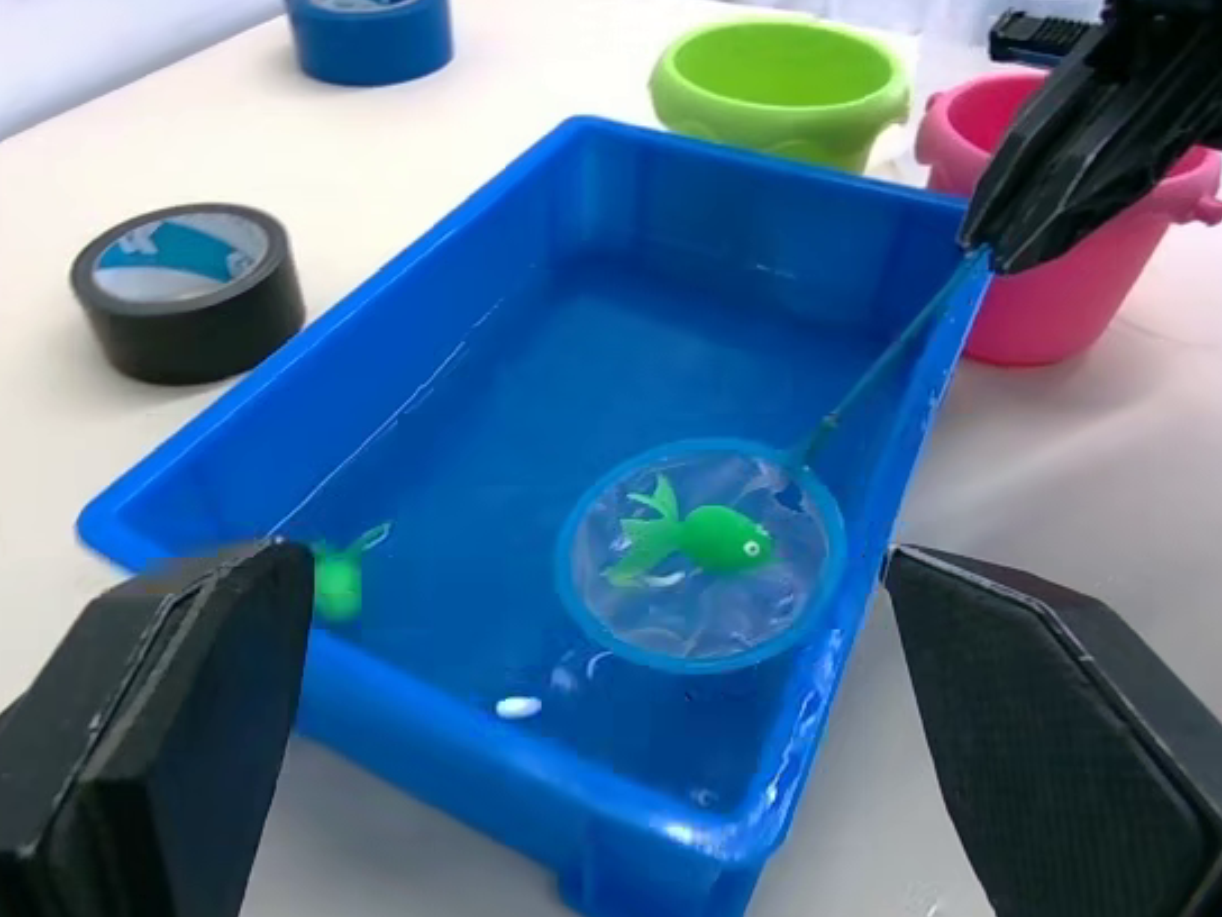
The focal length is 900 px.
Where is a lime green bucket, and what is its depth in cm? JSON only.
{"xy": [794, 88], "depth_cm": 44.4}
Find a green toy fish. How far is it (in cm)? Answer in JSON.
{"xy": [340, 567], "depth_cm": 27.4}
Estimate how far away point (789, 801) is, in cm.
17.3
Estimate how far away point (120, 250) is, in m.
0.379
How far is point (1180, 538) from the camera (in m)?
0.315
